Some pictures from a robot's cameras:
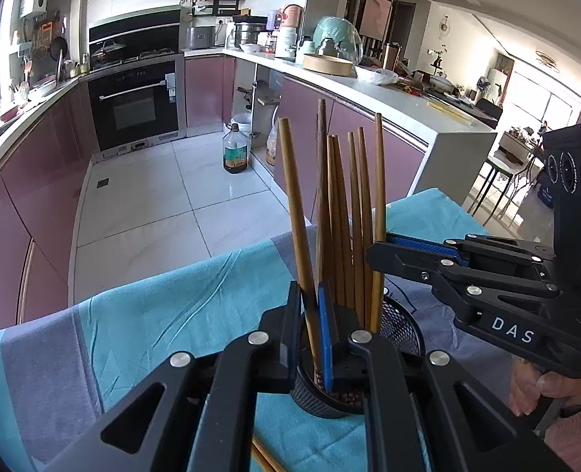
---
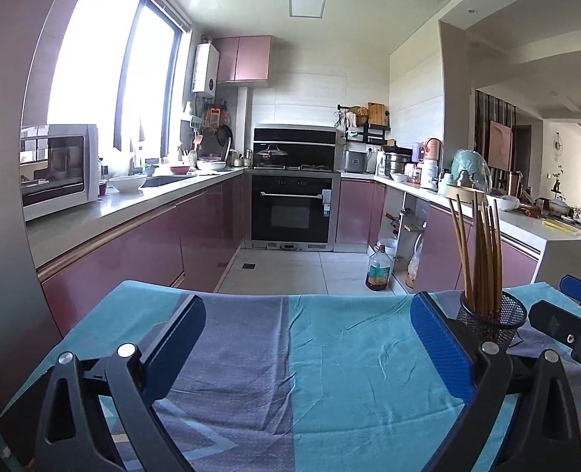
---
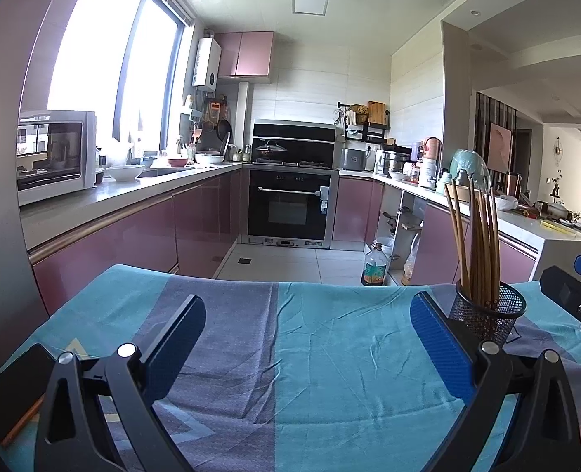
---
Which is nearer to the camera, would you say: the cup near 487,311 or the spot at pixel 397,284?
the cup near 487,311
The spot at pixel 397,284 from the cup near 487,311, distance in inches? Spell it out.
sixty-three inches
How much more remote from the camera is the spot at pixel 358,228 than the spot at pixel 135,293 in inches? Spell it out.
eighty-two inches
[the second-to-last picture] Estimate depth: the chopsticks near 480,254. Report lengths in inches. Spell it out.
eleven inches
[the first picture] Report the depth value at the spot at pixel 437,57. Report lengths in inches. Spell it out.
one hundred seventeen inches
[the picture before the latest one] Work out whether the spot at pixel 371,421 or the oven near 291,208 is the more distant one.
the oven near 291,208
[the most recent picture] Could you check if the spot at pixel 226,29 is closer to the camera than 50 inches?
no
